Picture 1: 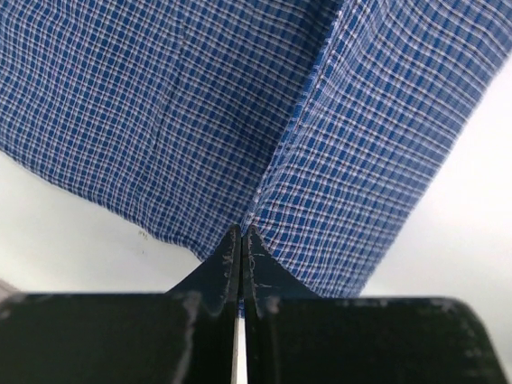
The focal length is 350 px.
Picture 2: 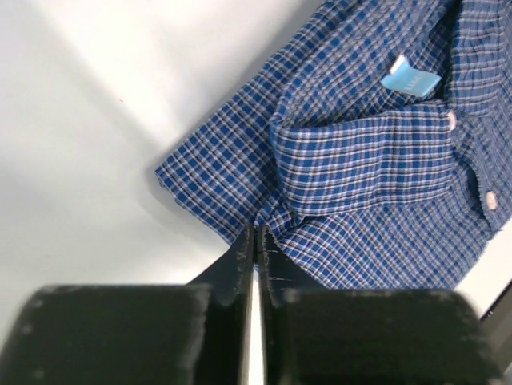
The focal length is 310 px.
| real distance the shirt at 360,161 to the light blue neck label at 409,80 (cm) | 5.2 |
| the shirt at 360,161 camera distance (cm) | 16.5 |
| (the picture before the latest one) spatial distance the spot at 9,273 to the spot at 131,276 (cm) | 10.4 |
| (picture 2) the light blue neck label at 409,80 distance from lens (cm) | 16.9 |
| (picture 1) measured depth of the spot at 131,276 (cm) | 26.8 |
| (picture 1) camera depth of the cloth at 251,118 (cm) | 22.1 |
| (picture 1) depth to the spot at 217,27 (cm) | 20.5 |
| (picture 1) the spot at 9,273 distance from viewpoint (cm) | 27.5 |
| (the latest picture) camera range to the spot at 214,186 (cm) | 15.4 |
